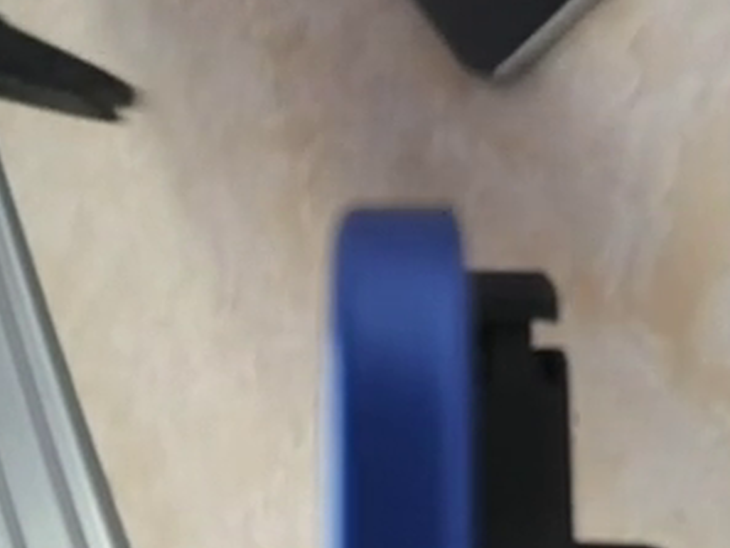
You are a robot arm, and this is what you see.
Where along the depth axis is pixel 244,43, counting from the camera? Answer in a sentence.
Pixel 244,43 is at a depth of 44.0 centimeters.
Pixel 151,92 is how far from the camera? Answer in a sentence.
Pixel 151,92 sits 46.6 centimeters from the camera.
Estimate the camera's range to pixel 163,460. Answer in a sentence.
The distance between the lens and pixel 163,460 is 41.8 centimeters.
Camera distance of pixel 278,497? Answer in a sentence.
The camera is separated from pixel 278,497 by 38.4 centimeters.
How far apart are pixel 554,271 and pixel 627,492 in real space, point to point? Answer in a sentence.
Going straight from pixel 554,271 to pixel 627,492 covers 6.5 centimeters.
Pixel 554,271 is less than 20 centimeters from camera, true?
No.
